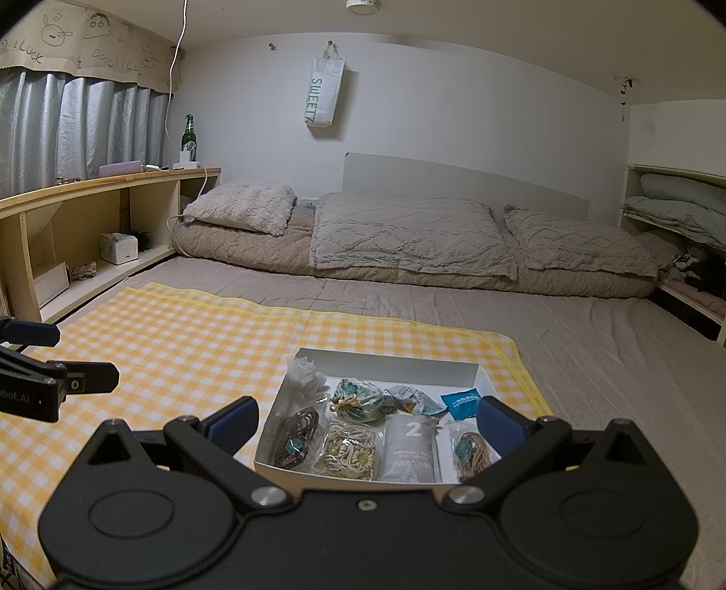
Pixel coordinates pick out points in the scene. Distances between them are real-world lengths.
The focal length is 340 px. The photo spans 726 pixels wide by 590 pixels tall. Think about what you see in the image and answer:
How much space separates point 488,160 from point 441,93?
36.3 centimetres

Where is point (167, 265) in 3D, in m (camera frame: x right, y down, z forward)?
(-0.695, -0.169, 0.990)

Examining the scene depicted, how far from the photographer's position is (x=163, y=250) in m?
1.03

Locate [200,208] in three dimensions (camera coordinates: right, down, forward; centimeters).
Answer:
(-61.2, -38.4, 105.6)

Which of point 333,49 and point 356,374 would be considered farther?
point 333,49

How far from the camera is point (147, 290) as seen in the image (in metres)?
0.78

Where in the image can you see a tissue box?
(119, 248)

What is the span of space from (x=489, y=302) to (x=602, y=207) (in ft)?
3.30

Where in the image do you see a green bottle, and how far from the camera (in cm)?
[188,136], 120.2 cm

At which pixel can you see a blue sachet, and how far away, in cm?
(461, 402), 51.4 cm

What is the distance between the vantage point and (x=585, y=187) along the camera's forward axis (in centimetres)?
132.3

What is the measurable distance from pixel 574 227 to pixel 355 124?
1.03 metres

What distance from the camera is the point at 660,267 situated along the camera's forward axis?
1084 mm

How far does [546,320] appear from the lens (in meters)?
0.91

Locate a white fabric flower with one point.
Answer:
(305, 378)

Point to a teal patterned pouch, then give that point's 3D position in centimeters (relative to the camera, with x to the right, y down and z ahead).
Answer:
(361, 400), at (-1.5, 12.0, 46.9)

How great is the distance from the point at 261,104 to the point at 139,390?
4.285 ft

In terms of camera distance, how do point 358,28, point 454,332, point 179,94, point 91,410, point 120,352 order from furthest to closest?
1. point 179,94
2. point 358,28
3. point 454,332
4. point 120,352
5. point 91,410

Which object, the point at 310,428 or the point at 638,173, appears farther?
the point at 638,173

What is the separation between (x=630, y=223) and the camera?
132.8 centimetres

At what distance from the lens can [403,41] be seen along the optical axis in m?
1.09

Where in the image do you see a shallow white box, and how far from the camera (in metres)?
(390, 360), 0.577 metres

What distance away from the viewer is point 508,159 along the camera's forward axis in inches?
51.30
